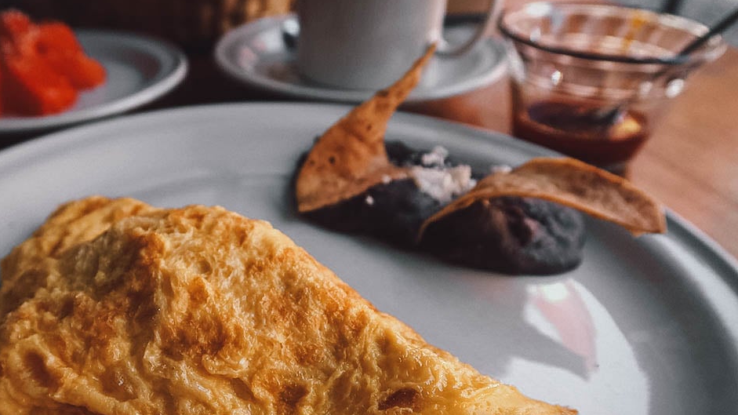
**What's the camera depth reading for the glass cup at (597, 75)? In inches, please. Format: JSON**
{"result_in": 13.0}

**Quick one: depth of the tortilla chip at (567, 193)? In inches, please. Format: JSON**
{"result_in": 10.2}

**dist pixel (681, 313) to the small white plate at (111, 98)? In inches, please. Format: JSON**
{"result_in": 10.3}

